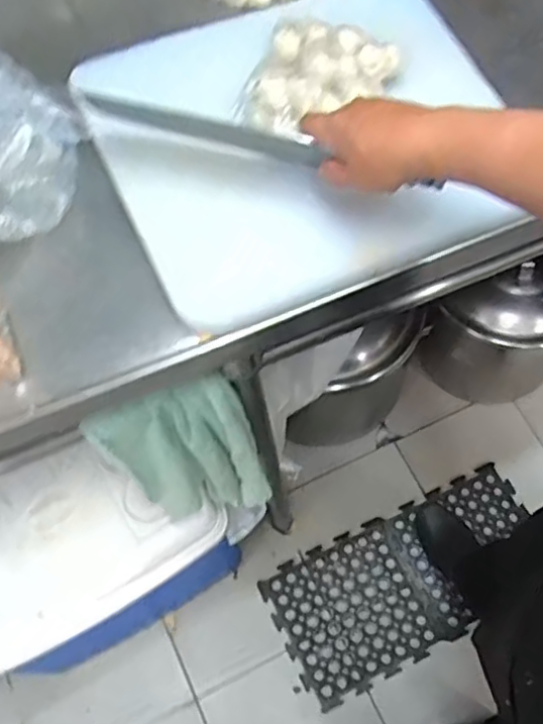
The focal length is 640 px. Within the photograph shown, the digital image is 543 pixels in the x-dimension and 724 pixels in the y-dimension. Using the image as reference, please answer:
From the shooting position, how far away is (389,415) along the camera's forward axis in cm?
144.4

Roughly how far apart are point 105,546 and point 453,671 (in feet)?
2.330

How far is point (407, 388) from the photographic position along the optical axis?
1467 millimetres

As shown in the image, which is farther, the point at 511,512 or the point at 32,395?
the point at 511,512

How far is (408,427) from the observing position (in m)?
1.434

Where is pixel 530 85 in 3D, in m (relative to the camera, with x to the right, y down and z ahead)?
(0.319, -0.326, 0.791)

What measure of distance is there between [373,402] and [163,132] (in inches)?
35.29

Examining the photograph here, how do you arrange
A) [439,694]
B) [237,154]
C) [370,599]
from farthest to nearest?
[370,599], [439,694], [237,154]

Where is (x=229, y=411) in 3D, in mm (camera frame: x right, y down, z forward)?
(-40, 61, 716)

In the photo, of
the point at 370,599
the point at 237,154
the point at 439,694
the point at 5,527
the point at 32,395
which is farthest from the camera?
the point at 370,599

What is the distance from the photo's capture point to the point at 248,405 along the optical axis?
2.515ft

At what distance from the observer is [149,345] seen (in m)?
0.601

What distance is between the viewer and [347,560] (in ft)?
4.290

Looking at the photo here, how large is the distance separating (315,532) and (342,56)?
0.945 metres

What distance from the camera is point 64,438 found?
2.209ft

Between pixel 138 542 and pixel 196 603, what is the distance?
35.2 centimetres

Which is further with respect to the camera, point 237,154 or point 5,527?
point 5,527

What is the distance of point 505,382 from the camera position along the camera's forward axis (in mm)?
1432

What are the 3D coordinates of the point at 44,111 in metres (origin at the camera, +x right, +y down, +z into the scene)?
(-0.203, -0.224, 0.687)

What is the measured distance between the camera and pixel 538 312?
1.197 metres

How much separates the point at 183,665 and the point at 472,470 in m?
0.742

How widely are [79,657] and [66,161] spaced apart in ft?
3.164

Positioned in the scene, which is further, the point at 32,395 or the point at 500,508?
the point at 500,508
